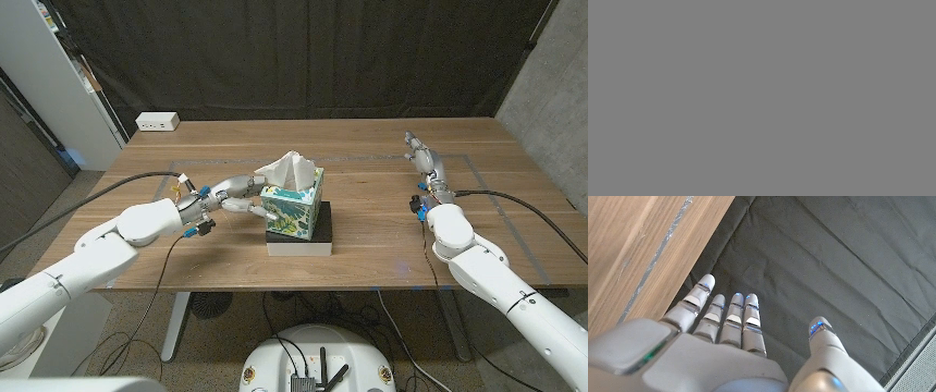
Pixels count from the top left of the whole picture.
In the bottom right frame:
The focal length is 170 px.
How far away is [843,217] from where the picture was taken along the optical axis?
574 millimetres

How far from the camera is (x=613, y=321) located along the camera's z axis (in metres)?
0.279

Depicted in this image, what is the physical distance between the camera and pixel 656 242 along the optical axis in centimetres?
26.6

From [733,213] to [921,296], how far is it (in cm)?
71.1

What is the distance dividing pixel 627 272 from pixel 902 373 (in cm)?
173.3

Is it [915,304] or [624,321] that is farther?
[915,304]

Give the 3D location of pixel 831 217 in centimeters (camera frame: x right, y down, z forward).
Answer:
(22.1, -22.5, 56.9)

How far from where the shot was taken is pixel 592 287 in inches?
7.61

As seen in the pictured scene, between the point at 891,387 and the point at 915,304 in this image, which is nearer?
the point at 915,304

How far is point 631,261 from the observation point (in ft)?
0.768

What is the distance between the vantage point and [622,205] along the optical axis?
17.2cm

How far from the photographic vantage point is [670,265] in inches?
14.51

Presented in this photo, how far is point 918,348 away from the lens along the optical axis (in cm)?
131.5

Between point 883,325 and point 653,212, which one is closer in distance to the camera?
point 653,212

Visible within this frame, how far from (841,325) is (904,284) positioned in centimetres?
26.0

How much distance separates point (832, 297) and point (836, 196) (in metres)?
0.294

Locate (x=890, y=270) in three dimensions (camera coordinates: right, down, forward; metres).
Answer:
(0.446, -0.075, 0.615)
